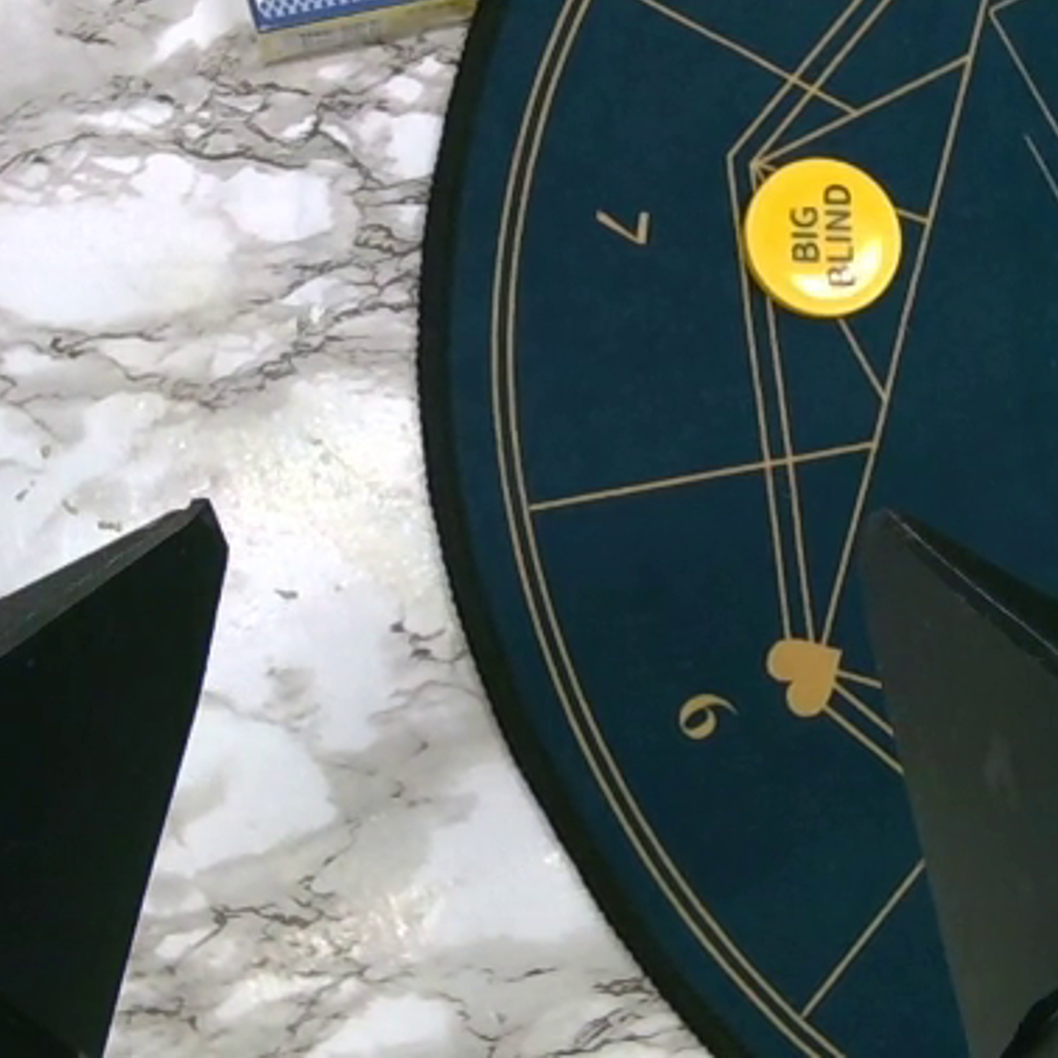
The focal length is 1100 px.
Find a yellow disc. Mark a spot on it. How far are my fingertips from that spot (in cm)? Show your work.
Where the fingertips would meet: pixel (538, 539), depth ≈ 14.9 cm
Yellow disc: pixel (824, 230), depth ≈ 34.3 cm
Ahead = object depth − fingertip depth = 34.3 − 14.9 = 19.4 cm
Right of the fingertips ≈ 8.0 cm
Down from the fingertips ≈ -7.2 cm
Distance = √(ahead² + right² + down²) = √(19.4² + 8.0² + (-7.2)²) = 22.2 cm
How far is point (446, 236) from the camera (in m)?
0.33
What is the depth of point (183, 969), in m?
0.30
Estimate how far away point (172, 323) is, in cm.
32.2
